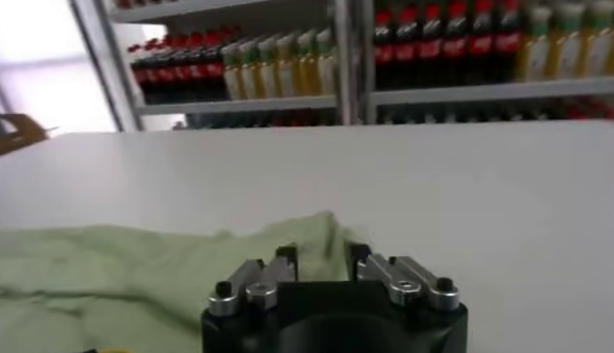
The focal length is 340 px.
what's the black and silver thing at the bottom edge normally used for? It's a gripper, used for grasping and moving objects.
Can you tell me which is farther away, the point located at (137,268) or the surface at (560,40)? surface at (560,40)
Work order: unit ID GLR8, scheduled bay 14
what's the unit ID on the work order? The unit ID is GLR8.
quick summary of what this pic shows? A crumpled light green cloth in front of the wrist camera, with shelves of dark red-capped bottles and yellow bottles behind.
How far is the surface at (410,155) from where the picture was taken? Give it in centimetres. 49.4
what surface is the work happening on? A plain white tabletop.
